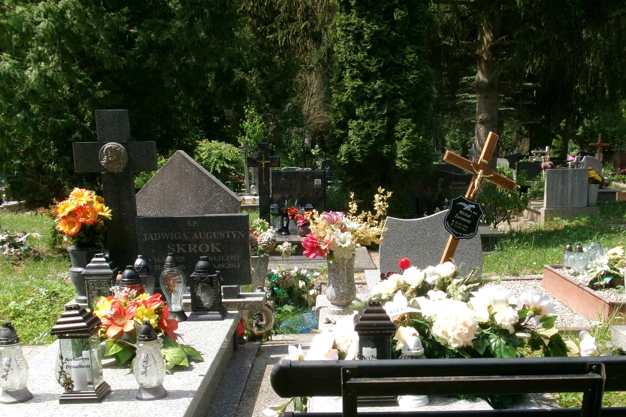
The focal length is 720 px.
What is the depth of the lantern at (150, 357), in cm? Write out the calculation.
Endpoints: (146, 323), (151, 399)
True span ≈ 33.5 cm
Span in pixels = √((151 - 146)² + (399 - 323)²) = 76 px
Depth = focal length · true span / span in pixels = 720 · 33.5 / 76 = 317.4 cm
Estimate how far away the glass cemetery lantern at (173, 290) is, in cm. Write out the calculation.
Endpoints: (171, 252), (174, 318)
True span ≈ 42.5 cm
Span in pixels = √((174 - 171)² + (318 - 252)²) = 66 px
Depth = focal length · true span / span in pixels = 720 · 42.5 / 66 = 463.6 cm
